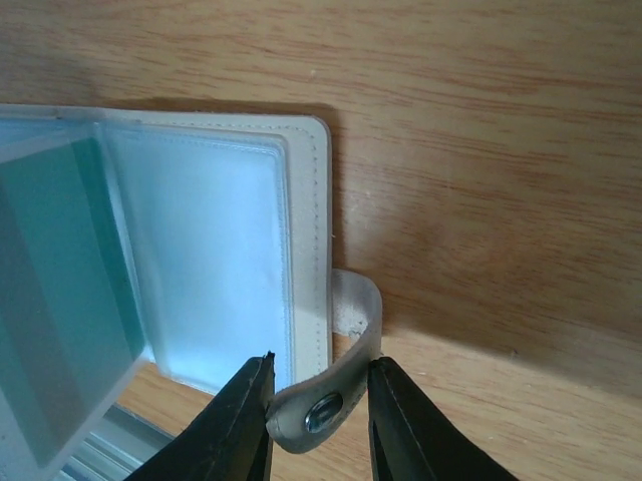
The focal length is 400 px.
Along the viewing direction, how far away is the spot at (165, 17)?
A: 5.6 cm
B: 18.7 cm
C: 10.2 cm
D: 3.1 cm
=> C
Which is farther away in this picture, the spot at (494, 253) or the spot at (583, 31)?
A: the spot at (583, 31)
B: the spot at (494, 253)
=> B
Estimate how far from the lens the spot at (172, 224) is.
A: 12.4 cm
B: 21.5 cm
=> A
